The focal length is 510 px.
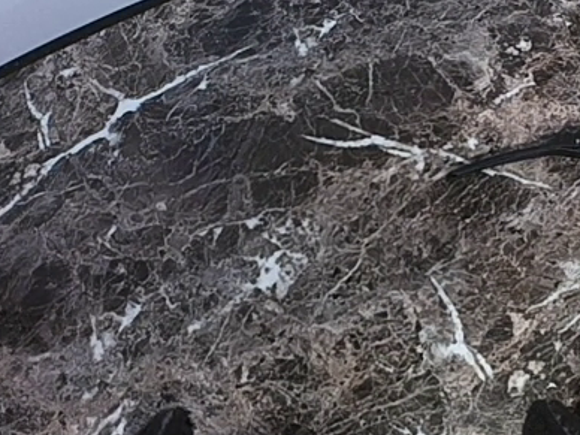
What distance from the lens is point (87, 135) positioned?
0.348 meters

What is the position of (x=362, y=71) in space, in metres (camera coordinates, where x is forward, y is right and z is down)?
(0.356, 0.051, -0.105)

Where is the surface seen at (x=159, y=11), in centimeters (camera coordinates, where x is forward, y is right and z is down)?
(38.8, -11.0, -16.5)

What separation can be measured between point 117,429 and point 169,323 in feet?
0.239

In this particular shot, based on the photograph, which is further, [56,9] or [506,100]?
[56,9]

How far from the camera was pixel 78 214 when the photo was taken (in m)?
0.327

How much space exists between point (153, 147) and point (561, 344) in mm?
295

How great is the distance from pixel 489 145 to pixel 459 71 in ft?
0.214

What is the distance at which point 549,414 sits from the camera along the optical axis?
0.270 feet

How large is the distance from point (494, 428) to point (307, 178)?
7.59 inches

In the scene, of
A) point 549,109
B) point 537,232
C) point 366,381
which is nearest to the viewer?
point 366,381

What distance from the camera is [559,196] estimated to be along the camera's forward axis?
31.4 cm

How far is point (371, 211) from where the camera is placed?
12.52 inches

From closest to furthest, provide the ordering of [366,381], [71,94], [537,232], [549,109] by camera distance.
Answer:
1. [366,381]
2. [537,232]
3. [549,109]
4. [71,94]

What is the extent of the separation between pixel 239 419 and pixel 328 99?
21.6 centimetres

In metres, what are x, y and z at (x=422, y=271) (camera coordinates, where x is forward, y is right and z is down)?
(0.302, 0.079, 0.033)

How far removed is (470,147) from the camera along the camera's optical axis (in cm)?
33.0

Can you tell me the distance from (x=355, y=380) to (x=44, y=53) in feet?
1.127

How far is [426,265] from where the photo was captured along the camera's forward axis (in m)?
0.303

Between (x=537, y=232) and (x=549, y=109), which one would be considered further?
(x=549, y=109)

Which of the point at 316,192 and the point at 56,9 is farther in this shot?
the point at 56,9

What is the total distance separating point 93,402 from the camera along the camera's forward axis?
0.927ft

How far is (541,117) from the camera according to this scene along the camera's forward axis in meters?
0.337
